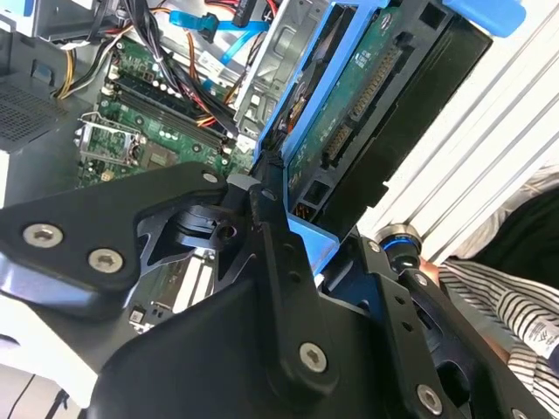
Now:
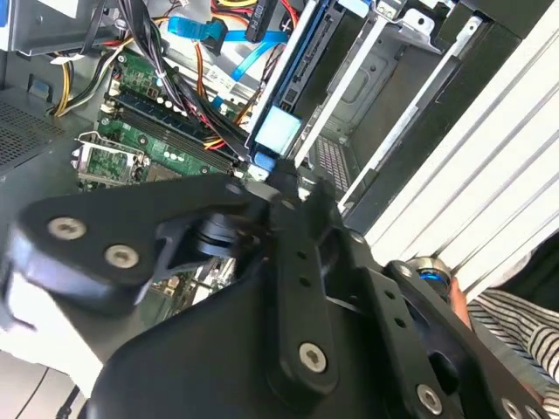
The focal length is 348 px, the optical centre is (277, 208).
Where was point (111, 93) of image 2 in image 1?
[111, 77]
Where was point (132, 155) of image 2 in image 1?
[129, 135]
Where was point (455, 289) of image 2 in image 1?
[426, 254]
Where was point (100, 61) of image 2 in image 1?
[100, 48]
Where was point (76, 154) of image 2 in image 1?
[79, 133]
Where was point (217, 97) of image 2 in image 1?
[208, 80]
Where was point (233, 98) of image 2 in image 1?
[221, 81]
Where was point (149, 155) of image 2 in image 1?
[145, 135]
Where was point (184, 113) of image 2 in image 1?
[178, 95]
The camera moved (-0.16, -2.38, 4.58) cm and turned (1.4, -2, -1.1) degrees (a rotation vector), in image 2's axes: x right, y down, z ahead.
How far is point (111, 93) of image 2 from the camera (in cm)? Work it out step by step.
Same point in image 1: (111, 77)
Lens distortion: small
Corrected for the turn = (111, 77) rotated by (-1.4, 2, 1.1) degrees = (129, 86)
Parallax in x = 129 − 111 = 18 px
Pixels from centre = 129 − 277 = -148 px
Depth = (focal length × move right − pixels from centre × move ahead) / parallax = (348 × (-0.16) − (-148) × 4.58) / 18 = (-55.68 − (-677.84)) / 18 = 622.16 / 18 = 34.6 cm
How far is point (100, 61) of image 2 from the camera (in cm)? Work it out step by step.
Same point in image 1: (100, 48)
Lens distortion: small
Corrected for the turn = (100, 48) rotated by (-1.4, 2, 1.1) degrees = (120, 58)
Parallax in x = 120 − 100 = 20 px
Pixels from centre = 120 − 277 = -157 px
Depth = (focal length × move right − pixels from centre × move ahead) / parallax = (348 × (-0.16) − (-157) × 4.58) / 20 = (-55.68 − (-719.06)) / 20 = 663.38 / 20 = 33.2 cm
